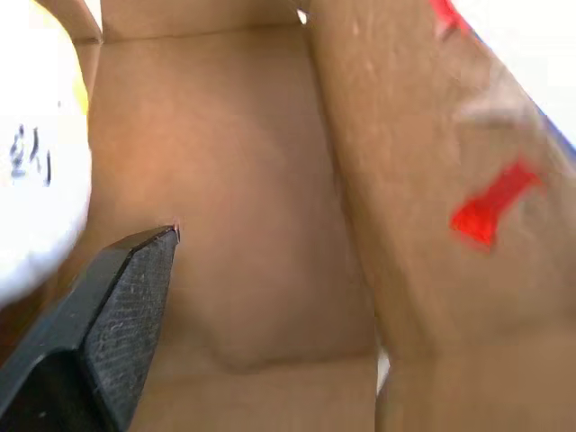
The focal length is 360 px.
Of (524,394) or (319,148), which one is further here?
(319,148)

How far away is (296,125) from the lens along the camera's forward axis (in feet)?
0.482

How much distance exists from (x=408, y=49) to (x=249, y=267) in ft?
0.258

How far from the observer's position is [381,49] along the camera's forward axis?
101mm

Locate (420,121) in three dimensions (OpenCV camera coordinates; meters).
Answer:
(0.034, -0.023, 0.087)

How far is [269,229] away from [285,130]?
0.149ft

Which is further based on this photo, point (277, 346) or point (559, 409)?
point (277, 346)

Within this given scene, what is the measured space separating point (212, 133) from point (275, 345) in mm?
86

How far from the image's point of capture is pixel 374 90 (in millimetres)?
108

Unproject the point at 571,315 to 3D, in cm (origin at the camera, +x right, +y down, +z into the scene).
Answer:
(4.9, 1.7, 5.9)

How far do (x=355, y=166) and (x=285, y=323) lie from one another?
0.193 feet

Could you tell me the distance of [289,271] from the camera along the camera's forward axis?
11.9cm

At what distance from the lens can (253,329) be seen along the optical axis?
0.109m

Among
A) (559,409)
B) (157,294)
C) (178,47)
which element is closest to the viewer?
(559,409)

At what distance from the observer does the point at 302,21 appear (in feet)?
0.551

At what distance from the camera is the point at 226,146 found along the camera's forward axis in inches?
5.58

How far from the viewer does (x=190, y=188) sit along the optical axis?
13.0 cm

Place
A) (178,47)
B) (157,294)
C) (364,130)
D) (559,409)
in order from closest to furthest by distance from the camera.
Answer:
(559,409)
(157,294)
(364,130)
(178,47)

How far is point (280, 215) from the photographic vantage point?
129 mm

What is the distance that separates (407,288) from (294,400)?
0.044m

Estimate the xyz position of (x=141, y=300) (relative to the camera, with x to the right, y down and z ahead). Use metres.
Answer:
(-0.030, 0.018, 0.076)
